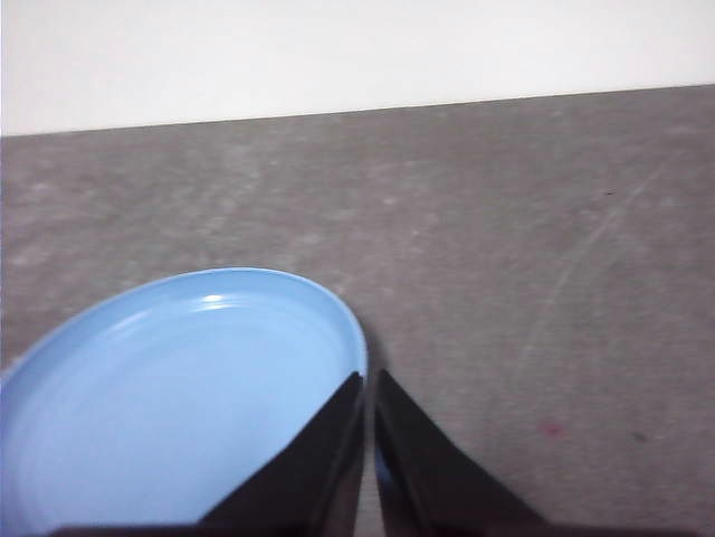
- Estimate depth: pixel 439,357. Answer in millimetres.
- Approx. 291 mm.
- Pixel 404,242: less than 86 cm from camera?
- Yes.
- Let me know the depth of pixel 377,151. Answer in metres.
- Approx. 0.568 m.
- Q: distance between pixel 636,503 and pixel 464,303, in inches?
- Approx. 5.9 in.
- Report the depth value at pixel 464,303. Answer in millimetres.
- Approx. 329 mm.
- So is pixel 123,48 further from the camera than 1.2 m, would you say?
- No.
